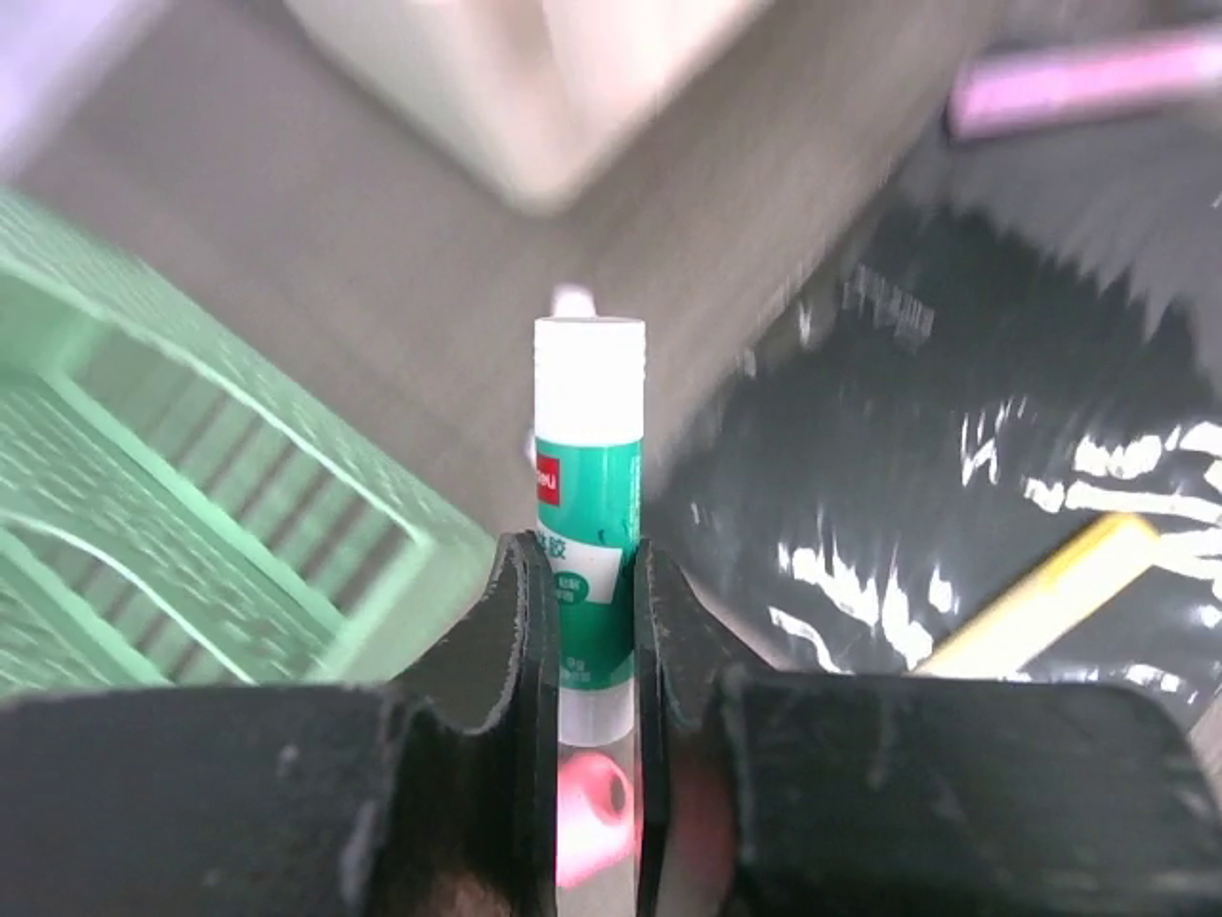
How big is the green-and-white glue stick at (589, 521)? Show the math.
Actual size ≈ 7.8 cm
Edges: (589, 318), (589, 746)
Apparent size = 746 - 318 = 428 px
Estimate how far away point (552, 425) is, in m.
0.127
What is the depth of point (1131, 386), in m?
0.325
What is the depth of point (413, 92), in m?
0.335
